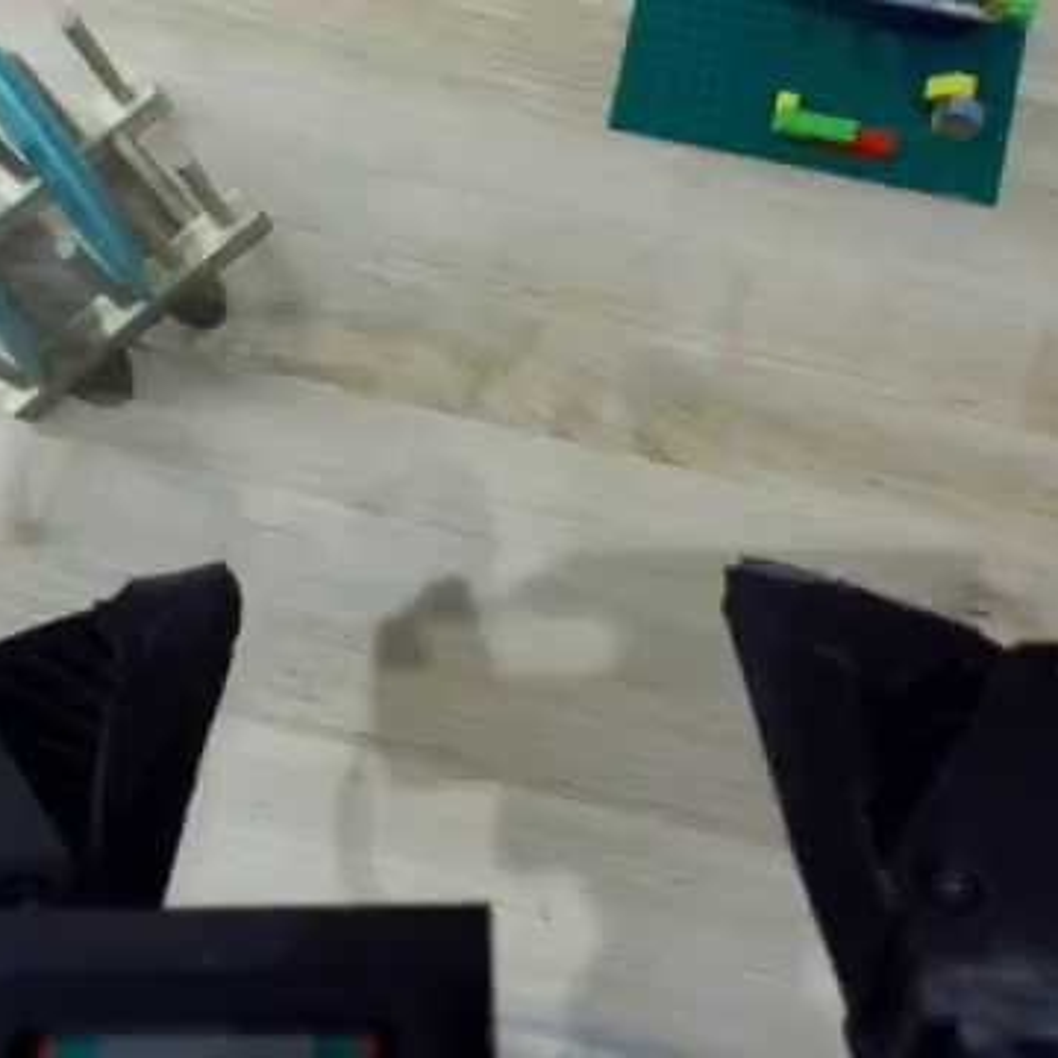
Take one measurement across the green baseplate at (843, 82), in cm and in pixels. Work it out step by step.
Physical span ~ 16.0 cm
Opposite edges: (627, 42), (1011, 114)
Apparent span = sqrt((1011 - 627)**2 + (114 - 42)**2) = 391 px
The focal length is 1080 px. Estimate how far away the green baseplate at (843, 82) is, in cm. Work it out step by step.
Distance = focal length * physical span / apparent span = 1080 * 16.0 / 391 = 44.2 cm
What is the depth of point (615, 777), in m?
0.418
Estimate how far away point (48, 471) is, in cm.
43.4
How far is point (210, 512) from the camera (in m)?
0.431
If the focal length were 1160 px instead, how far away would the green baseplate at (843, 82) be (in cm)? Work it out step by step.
Distance = focal length * physical span / apparent span = 1160 * 16.0 / 391 = 47.5 cm
